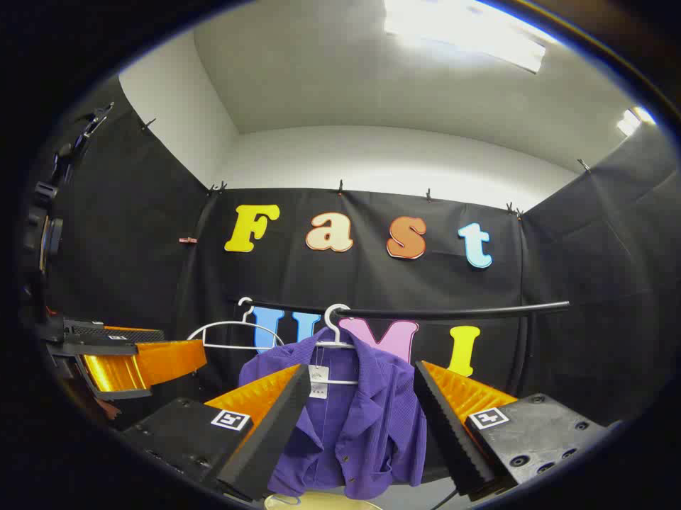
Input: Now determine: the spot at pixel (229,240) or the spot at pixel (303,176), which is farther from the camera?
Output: the spot at pixel (303,176)
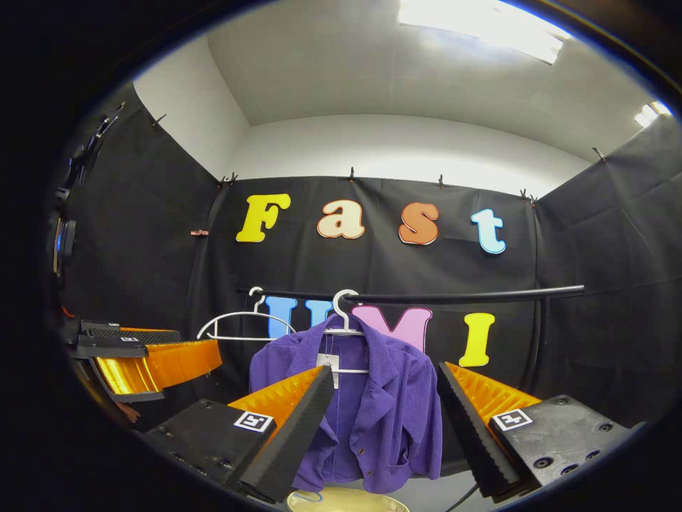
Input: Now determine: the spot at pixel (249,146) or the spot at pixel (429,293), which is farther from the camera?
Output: the spot at pixel (249,146)
